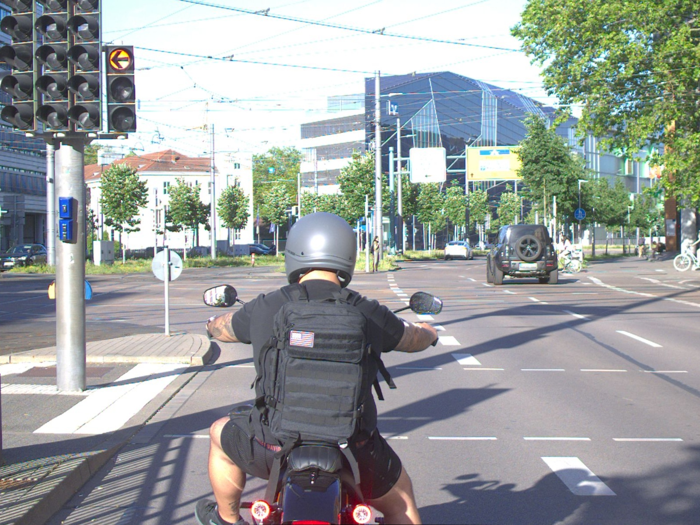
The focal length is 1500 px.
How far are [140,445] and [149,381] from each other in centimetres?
450

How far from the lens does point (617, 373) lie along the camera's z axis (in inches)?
671

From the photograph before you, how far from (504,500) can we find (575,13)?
187ft

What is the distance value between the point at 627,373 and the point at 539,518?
29.9 feet

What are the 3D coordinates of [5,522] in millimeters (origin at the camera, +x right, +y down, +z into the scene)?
(-1680, 1259, 7319)

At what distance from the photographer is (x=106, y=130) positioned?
13.8 meters

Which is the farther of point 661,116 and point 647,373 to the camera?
point 661,116

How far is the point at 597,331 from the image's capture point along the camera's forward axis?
2374 centimetres

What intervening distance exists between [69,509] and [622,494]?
3309mm

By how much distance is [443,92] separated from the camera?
1705 inches

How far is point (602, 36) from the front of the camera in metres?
63.5

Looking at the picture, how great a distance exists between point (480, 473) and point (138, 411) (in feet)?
13.0

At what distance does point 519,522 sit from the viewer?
26.4ft

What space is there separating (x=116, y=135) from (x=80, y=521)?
6624 mm

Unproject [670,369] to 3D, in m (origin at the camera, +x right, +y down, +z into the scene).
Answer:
(3.74, 1.24, 17.49)

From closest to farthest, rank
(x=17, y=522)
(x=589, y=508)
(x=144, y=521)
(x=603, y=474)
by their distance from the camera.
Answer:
(x=17, y=522), (x=144, y=521), (x=589, y=508), (x=603, y=474)

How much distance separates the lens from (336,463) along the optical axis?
4.91 m

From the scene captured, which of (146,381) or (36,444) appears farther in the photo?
(146,381)

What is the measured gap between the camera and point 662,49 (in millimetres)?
62024

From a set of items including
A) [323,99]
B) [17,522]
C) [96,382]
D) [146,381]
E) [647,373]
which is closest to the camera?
[17,522]

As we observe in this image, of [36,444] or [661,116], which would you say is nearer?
[36,444]

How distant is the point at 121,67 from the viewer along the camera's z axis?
45.2 feet

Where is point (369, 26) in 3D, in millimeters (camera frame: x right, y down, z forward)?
(435, -5076, 32517)
